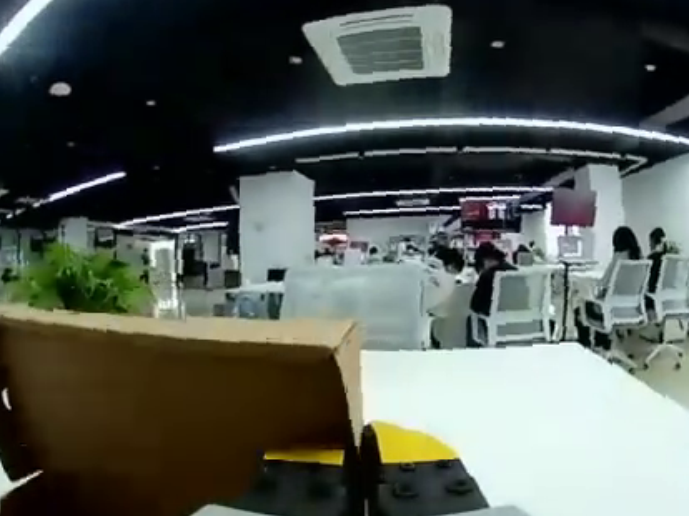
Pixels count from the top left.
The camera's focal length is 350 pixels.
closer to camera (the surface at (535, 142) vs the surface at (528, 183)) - the surface at (535, 142)
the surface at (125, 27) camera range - 1.7 m
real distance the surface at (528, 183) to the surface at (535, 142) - 0.9 m
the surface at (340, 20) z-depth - 1.8 m
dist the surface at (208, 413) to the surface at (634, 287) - 3.1 m
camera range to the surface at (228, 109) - 3.1 m
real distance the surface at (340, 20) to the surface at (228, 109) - 1.7 m
